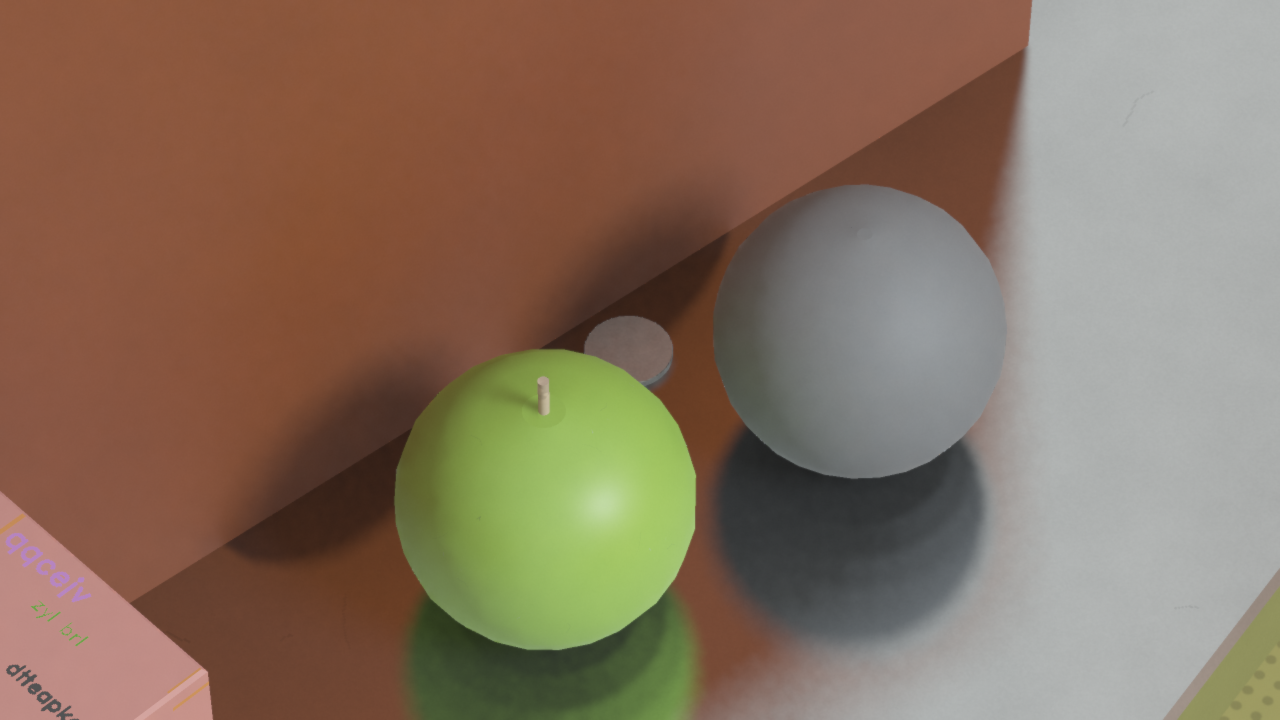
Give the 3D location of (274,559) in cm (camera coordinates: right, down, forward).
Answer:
(-8.3, 4.5, 115.9)

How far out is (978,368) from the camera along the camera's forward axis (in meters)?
1.140

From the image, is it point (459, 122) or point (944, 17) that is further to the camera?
point (944, 17)

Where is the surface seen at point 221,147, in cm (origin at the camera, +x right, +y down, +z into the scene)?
(-8.7, -4.4, 106.7)

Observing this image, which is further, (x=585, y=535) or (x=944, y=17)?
(x=944, y=17)

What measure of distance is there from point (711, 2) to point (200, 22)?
0.160m

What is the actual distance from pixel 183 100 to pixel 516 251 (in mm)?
138

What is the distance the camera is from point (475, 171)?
3.725ft

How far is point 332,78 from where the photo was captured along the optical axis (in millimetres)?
1078

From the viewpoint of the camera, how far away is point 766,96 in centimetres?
119.6

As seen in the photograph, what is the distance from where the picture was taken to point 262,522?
3.825 feet

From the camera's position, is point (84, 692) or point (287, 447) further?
point (287, 447)

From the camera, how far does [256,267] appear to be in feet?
3.617

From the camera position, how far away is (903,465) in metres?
1.148

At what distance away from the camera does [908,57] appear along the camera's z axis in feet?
4.029

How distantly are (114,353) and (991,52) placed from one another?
268mm

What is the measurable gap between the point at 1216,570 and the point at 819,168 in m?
0.149
